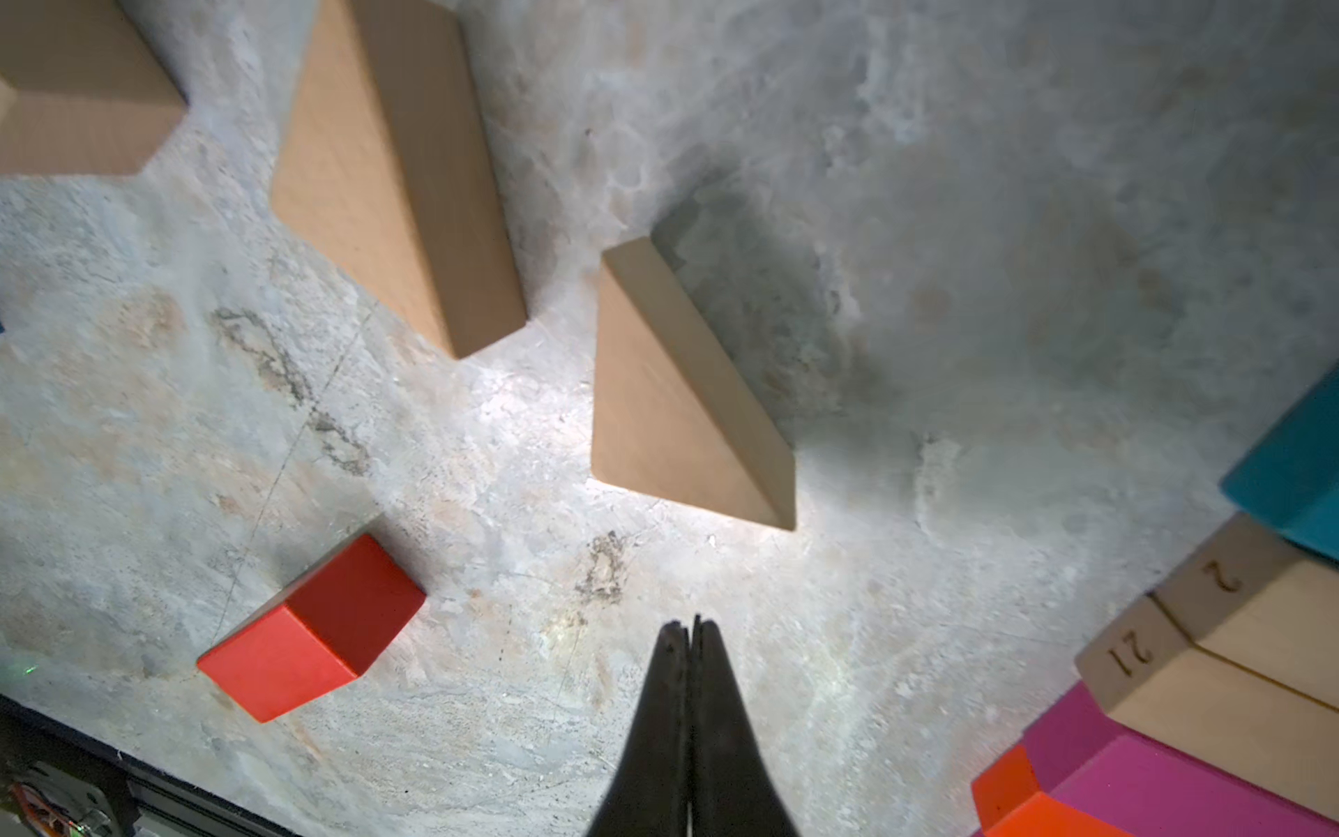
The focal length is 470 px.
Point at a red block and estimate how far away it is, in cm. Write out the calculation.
Pixel: (309, 643)
Opposite edges: (279, 592), (352, 680)
Size in pixels = sqrt((352 - 279)**2 + (680 - 592)**2) = 114 px
Actual size ~ 3.1 cm
Depth = focal length * actual size / size in pixels = 470 * 3.1 / 114 = 12.8 cm
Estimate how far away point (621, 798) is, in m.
0.06
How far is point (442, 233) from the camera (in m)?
0.09
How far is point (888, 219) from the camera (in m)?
0.09
